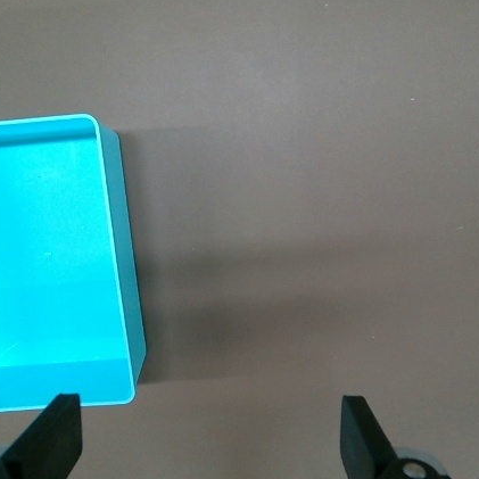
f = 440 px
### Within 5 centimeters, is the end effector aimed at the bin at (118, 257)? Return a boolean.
False

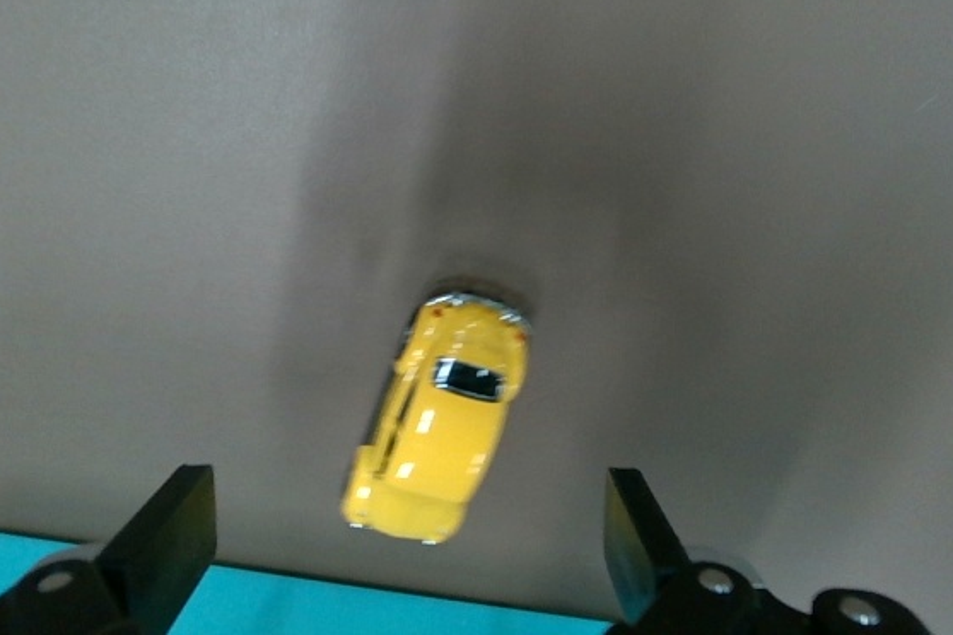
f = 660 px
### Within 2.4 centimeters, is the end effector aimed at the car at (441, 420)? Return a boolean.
True

